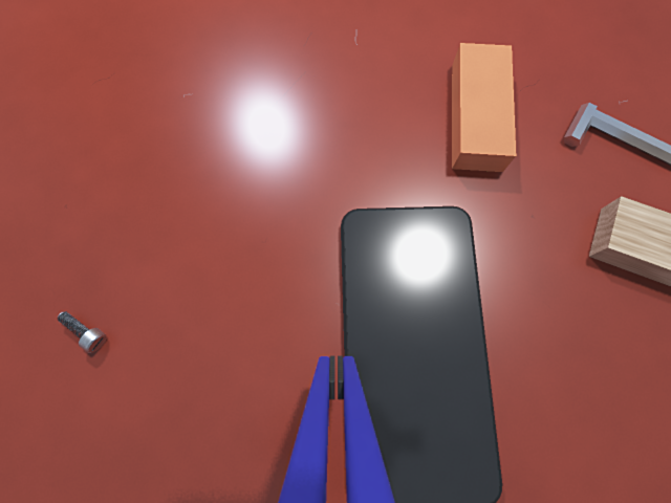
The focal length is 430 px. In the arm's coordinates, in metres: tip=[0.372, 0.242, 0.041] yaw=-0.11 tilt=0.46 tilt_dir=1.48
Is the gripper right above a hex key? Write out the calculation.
Hex key: pixel (614, 131)
Going straight down, the gripper lands at: (337, 365)
Offset right in the picture ≈ 0.156 m
Offset up in the picture ≈ 0.126 m
Picture right, in the arm's axes = (cos(yaw), sin(yaw)) = (cos(-0.11), sin(-0.11)) = (0.994, -0.110)
Picture up, in the arm's axes = (-sin(yaw), cos(yaw)) = (0.110, 0.994)
Move = offset right · picture right + offset up · picture up = 0.156 · (0.994, -0.110) + 0.126 · (0.110, 0.994) = (0.169, 0.108) m
Goal = tip + move = (0.372, 0.242) + (0.169, 0.108) = (0.541, 0.350) m
Distance to move = √(0.169² + 0.108²) = 0.201 m
Lined up (within 0.02 m)? 0.201 ≥ 0.02, so no
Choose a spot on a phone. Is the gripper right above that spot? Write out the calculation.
Phone: pixel (421, 350)
Going straight down, the gripper lands at: (337, 365)
Offset right in the picture ≈ 0.042 m
Offset up in the picture ≈ 0.007 m
Picture right, in the arm's axes = (cos(yaw), sin(yaw)) = (cos(-0.11), sin(-0.11)) = (0.994, -0.110)
Picture up, in the arm's axes = (-sin(yaw), cos(yaw)) = (0.110, 0.994)
Move = offset right · picture right + offset up · picture up = 0.042 · (0.994, -0.110) + 0.007 · (0.110, 0.994) = (0.043, 0.002) m
Goal = tip + move = (0.372, 0.242) + (0.043, 0.002) = (0.415, 0.244) m
Distance to move = √(0.043² + 0.002²) = 0.043 m
Lined up (within 0.02 m)? 0.043 ≥ 0.02, so no
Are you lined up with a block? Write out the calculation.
Block: pixel (482, 108)
Going straight down, the gripper lands at: (337, 365)
Offset right in the picture ≈ 0.080 m
Offset up in the picture ≈ 0.134 m
Picture right, in the arm's axes = (cos(yaw), sin(yaw)) = (cos(-0.11), sin(-0.11)) = (0.994, -0.110)
Picture up, in the arm's axes = (-sin(yaw), cos(yaw)) = (0.110, 0.994)
Move = offset right · picture right + offset up · picture up = 0.080 · (0.994, -0.110) + 0.134 · (0.110, 0.994) = (0.094, 0.124) m
Goal = tip + move = (0.372, 0.242) + (0.094, 0.124) = (0.466, 0.366) m
Distance to move = √(0.094² + 0.124²) = 0.156 m
Lined up (within 0.02 m)? 0.156 ≥ 0.02, so no
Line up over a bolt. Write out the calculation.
Bolt: pixel (87, 335)
Going straight down, the gripper lands at: (337, 365)
Offset right in the picture ≈ -0.121 m
Offset up in the picture ≈ 0.015 m
Picture right, in the arm's axes = (cos(yaw), sin(yaw)) = (cos(-0.11), sin(-0.11)) = (0.994, -0.110)
Picture up, in the arm's axes = (-sin(yaw), cos(yaw)) = (0.110, 0.994)
Move = offset right · picture right + offset up · picture up = -0.121 · (0.994, -0.110) + 0.015 · (0.110, 0.994) = (-0.119, 0.028) m
Goal = tip + move = (0.372, 0.242) + (-0.119, 0.028) = (0.253, 0.270) m
Distance to move = √((-0.119)² + 0.028²) = 0.122 m
Lined up to begin with (within 0.02 m)? 0.122 ≥ 0.02, so no
